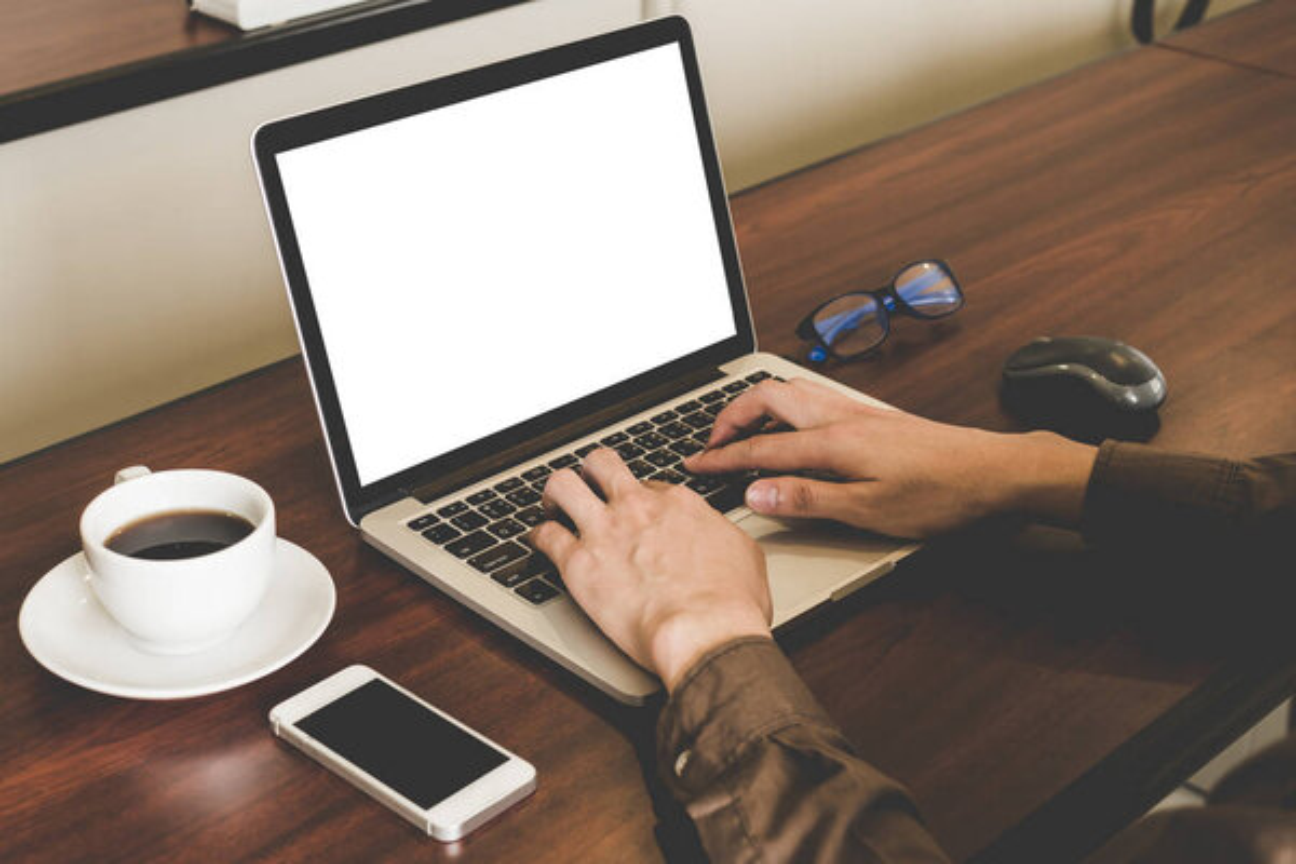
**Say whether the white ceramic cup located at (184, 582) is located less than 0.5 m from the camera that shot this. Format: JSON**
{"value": false}

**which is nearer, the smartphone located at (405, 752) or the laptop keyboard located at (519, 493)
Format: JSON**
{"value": "smartphone"}

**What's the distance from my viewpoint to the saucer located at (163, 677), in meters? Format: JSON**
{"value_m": 1.054}

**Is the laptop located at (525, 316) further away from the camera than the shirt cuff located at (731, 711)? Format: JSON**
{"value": true}

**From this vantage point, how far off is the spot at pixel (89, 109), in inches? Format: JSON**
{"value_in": 52.6}

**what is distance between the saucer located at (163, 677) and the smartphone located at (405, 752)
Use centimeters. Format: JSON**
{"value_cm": 12.3}

